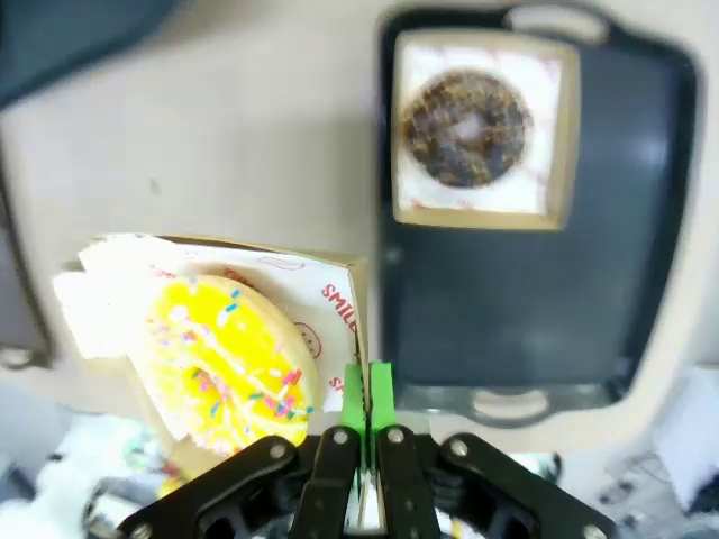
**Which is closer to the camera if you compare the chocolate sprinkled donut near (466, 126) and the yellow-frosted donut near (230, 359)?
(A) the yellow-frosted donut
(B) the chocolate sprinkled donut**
A

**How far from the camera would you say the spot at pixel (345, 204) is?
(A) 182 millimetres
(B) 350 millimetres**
B

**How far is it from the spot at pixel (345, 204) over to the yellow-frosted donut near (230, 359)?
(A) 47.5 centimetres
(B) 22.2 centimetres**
B

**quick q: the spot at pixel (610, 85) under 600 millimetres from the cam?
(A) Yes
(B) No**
A

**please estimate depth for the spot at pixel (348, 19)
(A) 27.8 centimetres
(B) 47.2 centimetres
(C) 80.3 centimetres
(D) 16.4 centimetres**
A

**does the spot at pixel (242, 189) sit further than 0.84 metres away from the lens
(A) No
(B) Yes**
A

